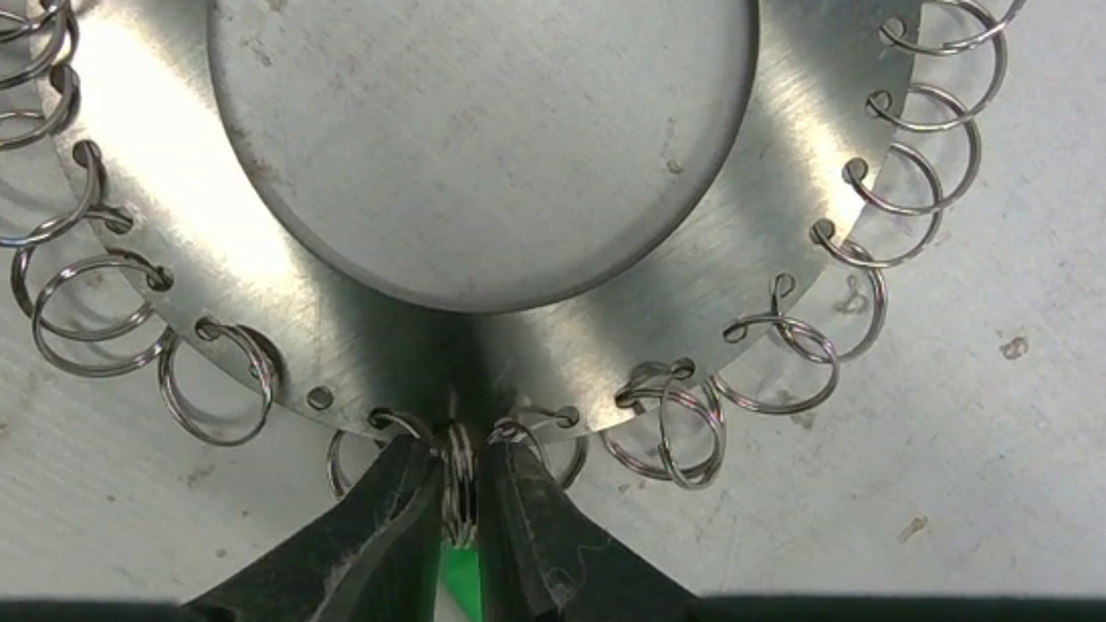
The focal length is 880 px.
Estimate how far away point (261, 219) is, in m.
0.146
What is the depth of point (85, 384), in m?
0.157
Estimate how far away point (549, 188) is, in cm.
15.1
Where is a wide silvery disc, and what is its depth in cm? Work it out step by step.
Pixel: (475, 118)
Opposite edges: (59, 143), (889, 143)
Size in the image = 889 − 59 = 830 px
Actual size ≈ 13.7 cm
Distance from the camera = focal length × actual size ÷ size in the image = 880 × 13.7 ÷ 830 = 14.5 cm
